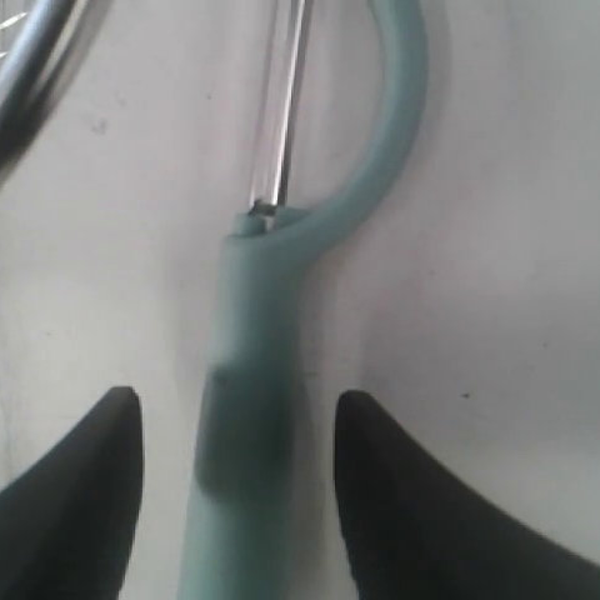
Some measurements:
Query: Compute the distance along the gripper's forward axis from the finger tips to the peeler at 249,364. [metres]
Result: 0.006m
